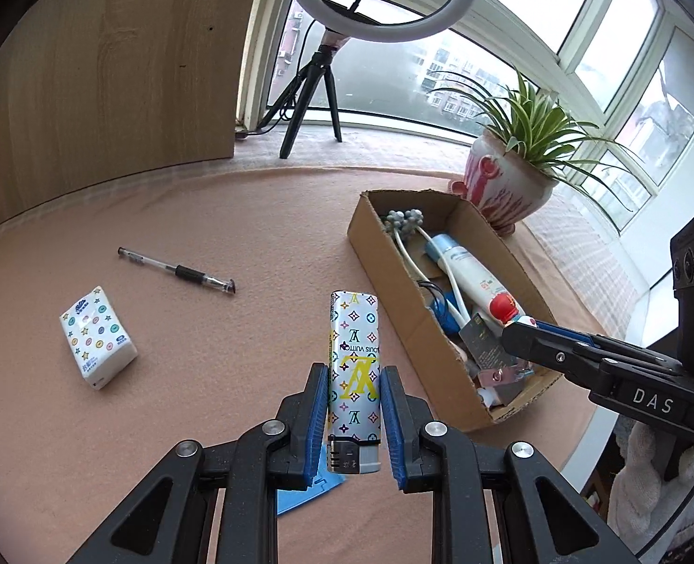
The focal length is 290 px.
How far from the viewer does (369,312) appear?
0.125 meters

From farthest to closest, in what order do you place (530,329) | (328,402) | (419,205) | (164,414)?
(419,205) > (164,414) > (530,329) > (328,402)

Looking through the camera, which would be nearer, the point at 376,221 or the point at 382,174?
the point at 376,221

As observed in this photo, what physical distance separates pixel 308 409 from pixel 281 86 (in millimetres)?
562

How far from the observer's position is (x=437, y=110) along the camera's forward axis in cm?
64.8

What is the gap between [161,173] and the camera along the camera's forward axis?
0.330 meters

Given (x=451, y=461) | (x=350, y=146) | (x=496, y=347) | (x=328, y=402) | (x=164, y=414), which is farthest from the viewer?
(x=350, y=146)

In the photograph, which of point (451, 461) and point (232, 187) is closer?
point (451, 461)

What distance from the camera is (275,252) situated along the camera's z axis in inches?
11.64

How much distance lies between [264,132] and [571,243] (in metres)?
0.782

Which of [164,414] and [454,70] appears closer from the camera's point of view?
[164,414]

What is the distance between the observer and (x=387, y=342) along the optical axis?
267 millimetres

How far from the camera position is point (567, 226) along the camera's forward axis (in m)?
0.670

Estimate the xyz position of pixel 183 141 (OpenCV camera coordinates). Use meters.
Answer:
(-0.234, -0.203, 0.329)

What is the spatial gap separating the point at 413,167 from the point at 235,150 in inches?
12.92

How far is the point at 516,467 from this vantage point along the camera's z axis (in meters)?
0.053

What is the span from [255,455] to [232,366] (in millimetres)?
166

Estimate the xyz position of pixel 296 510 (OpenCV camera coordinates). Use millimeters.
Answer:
(-38, 162, 157)

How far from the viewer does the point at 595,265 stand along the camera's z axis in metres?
0.591

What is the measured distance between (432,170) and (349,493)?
21.47 inches

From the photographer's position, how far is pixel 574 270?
505 millimetres

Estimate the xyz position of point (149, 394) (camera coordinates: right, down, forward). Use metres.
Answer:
(-0.157, 0.086, 0.176)

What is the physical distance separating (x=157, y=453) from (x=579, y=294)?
27.35 inches
